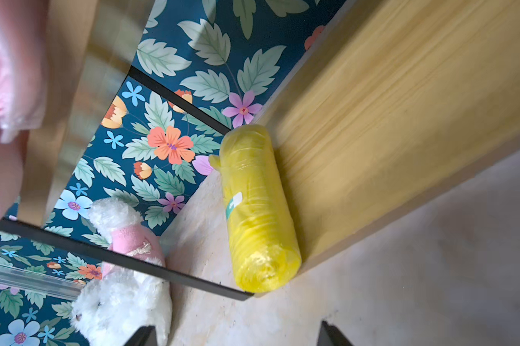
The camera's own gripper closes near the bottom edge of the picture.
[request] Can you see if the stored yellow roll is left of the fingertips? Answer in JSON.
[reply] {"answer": false}
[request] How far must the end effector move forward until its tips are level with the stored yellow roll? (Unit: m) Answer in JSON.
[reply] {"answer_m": 0.09}
